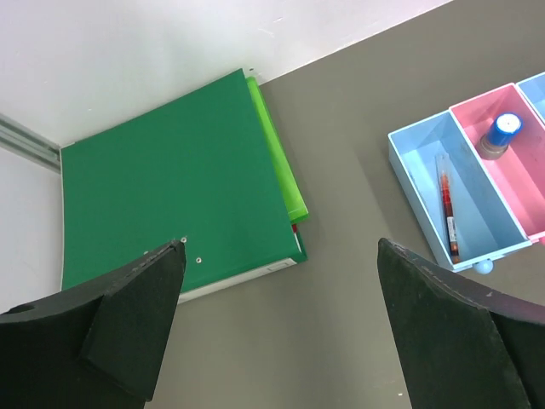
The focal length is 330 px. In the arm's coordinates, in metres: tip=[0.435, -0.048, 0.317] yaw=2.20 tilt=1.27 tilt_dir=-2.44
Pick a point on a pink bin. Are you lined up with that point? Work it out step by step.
Pink bin: pixel (517, 174)
Where the gripper would land if lowered straight down: (340, 307)
Error right in the image ≈ 0.226 m
Error up in the image ≈ 0.149 m
Image right, in the arm's axes = (cos(yaw), sin(yaw)) = (cos(2.20), sin(2.20)) = (-0.589, 0.808)
Image up, in the arm's axes = (-sin(yaw), cos(yaw)) = (-0.808, -0.589)
Move = error right × image right + error up × image up = 0.226 × (-0.589, 0.808) + 0.149 × (-0.808, -0.589) = (-0.254, 0.095) m
Goal = tip + move = (0.435, -0.048) + (-0.254, 0.095) = (0.181, 0.047) m
Length of the move = √((-0.254)² + 0.095²) = 0.271 m
Lined up (within 0.02 m)? 0.271 ≥ 0.02, so no
